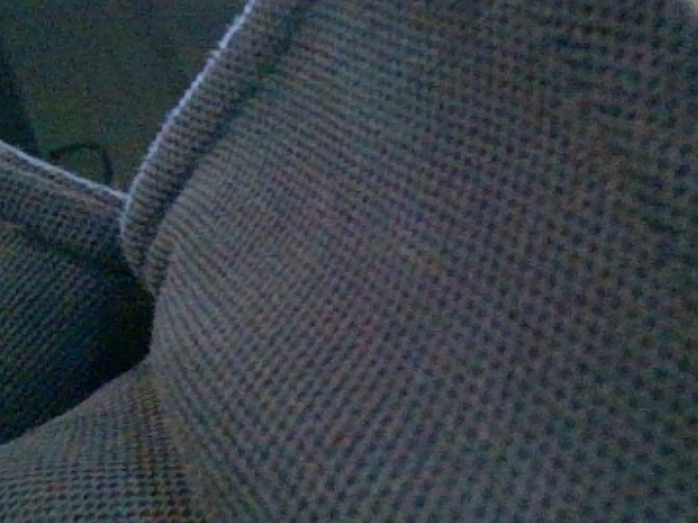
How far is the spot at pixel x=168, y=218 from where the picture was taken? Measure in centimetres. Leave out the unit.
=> 6.9
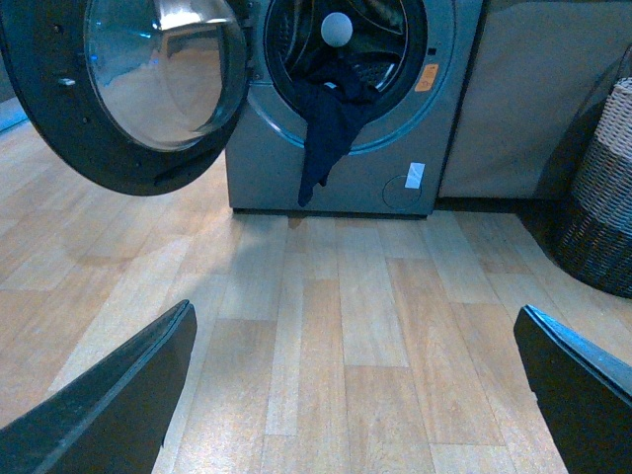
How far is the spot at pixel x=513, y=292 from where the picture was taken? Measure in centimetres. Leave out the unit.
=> 96.3
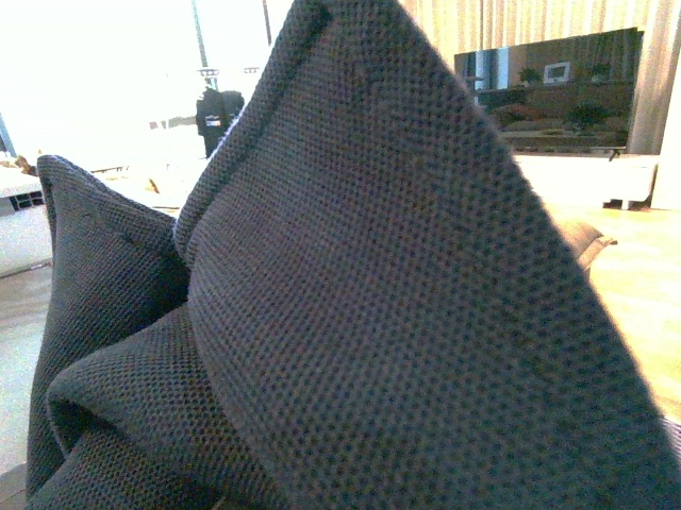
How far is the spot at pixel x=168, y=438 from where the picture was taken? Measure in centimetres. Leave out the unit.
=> 6.3
